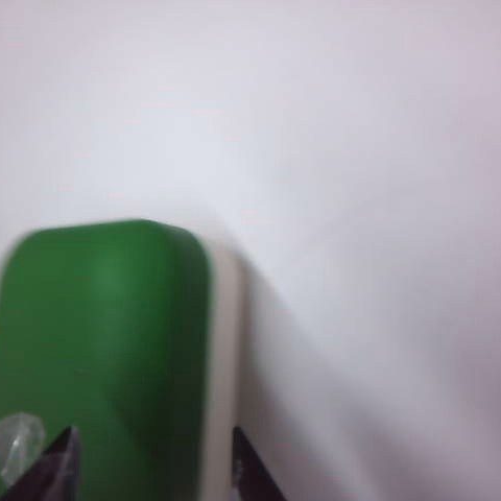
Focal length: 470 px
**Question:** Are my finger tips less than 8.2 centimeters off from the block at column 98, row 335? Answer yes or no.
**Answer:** yes

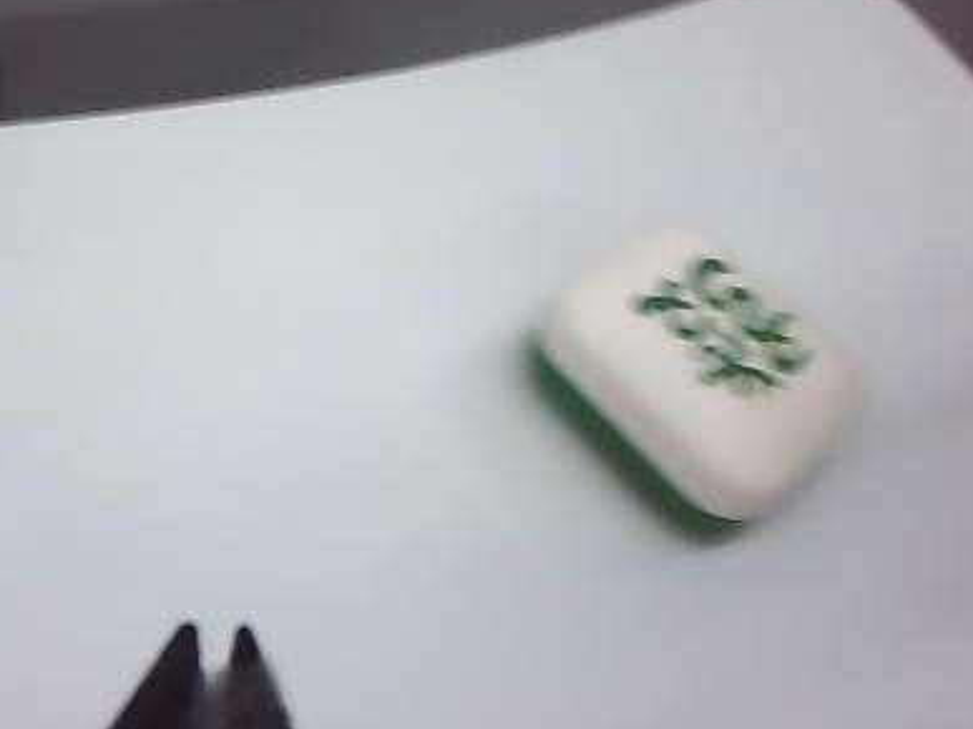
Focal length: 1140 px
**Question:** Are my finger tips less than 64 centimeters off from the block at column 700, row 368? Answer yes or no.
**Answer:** yes

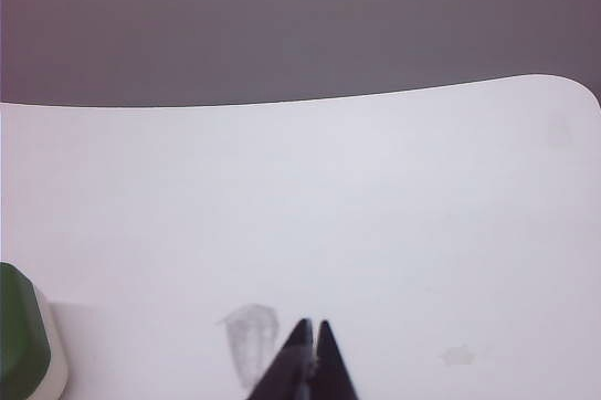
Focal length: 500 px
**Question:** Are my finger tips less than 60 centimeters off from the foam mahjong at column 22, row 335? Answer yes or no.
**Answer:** yes

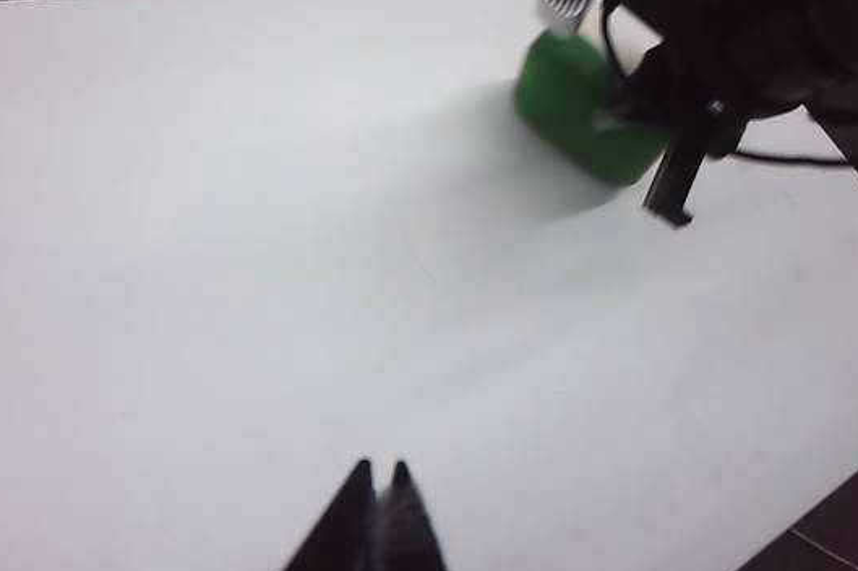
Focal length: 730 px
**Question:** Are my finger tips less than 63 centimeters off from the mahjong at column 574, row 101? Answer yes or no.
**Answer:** yes

